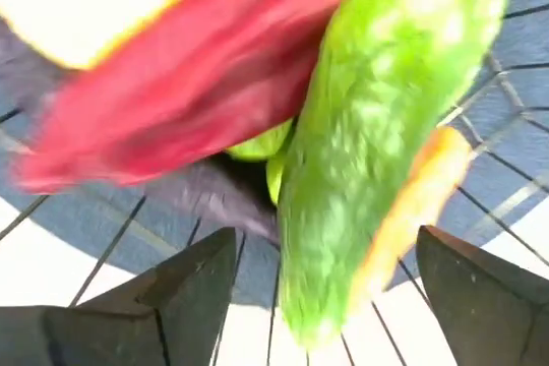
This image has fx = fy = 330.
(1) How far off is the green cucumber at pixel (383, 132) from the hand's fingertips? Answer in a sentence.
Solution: Measured from the fingertips, the green cucumber at pixel (383, 132) is 4.0cm away.
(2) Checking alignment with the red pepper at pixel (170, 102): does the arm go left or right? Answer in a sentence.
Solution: With the gripper as reference, the red pepper at pixel (170, 102) sits to the left.
